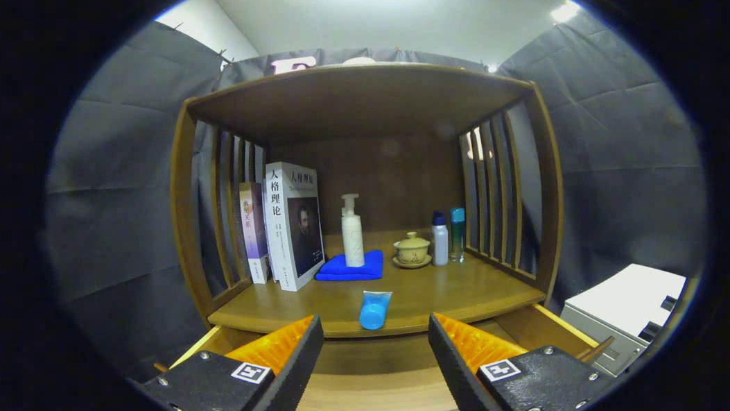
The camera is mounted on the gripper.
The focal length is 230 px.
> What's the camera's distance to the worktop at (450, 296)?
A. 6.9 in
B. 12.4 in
B. 12.4 in
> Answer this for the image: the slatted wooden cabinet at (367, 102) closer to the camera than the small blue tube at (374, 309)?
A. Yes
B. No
B. No
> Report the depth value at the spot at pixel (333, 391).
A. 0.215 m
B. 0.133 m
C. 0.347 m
A. 0.215 m
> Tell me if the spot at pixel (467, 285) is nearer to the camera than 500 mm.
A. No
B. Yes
B. Yes
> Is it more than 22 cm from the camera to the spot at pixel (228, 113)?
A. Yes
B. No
A. Yes
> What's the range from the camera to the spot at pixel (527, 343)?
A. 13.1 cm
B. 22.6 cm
B. 22.6 cm
